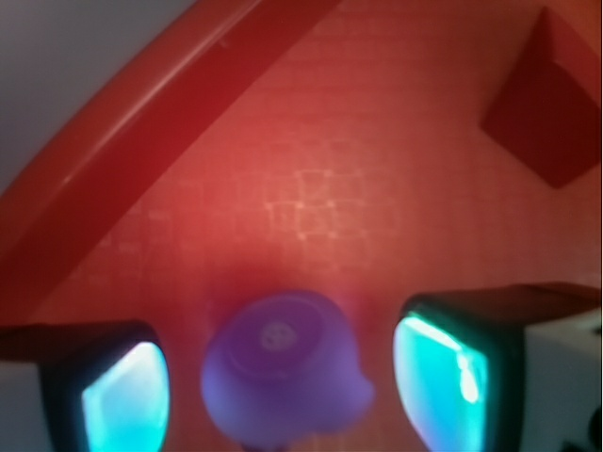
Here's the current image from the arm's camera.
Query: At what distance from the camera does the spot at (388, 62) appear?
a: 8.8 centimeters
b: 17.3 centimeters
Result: a
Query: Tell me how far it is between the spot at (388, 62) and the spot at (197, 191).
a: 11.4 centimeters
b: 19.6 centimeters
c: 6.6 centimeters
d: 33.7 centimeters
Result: c
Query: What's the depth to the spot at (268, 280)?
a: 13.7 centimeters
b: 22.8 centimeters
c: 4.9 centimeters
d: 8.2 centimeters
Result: d
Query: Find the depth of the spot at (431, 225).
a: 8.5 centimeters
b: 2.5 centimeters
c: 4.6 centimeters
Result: a
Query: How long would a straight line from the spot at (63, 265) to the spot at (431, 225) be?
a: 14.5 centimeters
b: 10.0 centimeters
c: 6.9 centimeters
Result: b
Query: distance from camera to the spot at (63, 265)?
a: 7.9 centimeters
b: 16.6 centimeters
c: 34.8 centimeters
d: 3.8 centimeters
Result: a
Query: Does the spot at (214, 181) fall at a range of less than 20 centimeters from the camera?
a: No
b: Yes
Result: b
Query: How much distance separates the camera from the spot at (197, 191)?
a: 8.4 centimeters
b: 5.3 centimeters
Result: a
